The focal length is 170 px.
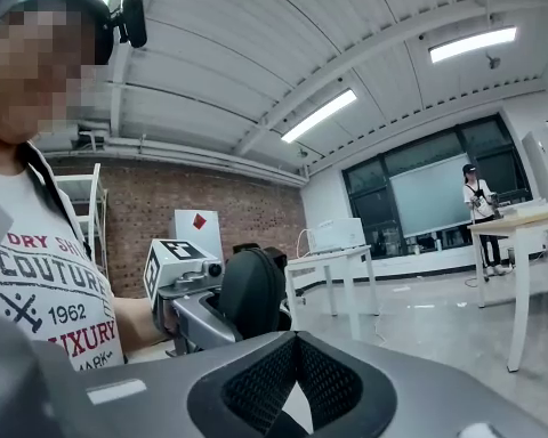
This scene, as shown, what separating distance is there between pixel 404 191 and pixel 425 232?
3.139 feet

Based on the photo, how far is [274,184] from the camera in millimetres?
4060

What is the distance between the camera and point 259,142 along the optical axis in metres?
3.113

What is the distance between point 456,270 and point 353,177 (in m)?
2.961

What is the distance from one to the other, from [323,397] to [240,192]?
3.453m

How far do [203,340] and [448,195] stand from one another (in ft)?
13.144

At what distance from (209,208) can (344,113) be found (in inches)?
108.30

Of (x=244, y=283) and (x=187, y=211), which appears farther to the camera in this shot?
(x=187, y=211)

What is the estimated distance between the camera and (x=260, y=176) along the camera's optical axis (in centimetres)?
361.1

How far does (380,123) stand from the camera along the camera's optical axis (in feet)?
9.206

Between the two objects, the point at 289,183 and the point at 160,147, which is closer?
the point at 160,147

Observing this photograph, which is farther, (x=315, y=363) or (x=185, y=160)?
(x=185, y=160)

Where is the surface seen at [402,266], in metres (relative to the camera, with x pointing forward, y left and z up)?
(2.807, -2.570, -0.894)

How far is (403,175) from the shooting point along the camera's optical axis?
3.050 m

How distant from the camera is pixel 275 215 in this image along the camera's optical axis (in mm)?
3851

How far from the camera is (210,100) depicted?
2096mm

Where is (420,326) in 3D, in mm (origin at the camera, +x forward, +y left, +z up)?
(965, -1228, -883)

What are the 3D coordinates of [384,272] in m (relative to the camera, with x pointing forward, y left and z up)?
(3.085, -2.326, -1.083)

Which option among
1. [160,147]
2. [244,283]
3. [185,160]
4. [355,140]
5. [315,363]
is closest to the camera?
[315,363]

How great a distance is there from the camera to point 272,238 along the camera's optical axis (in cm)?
359.8

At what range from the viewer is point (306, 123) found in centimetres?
236.7

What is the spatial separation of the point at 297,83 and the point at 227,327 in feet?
8.847

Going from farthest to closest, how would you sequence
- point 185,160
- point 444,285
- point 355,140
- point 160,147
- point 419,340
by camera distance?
1. point 355,140
2. point 185,160
3. point 160,147
4. point 444,285
5. point 419,340
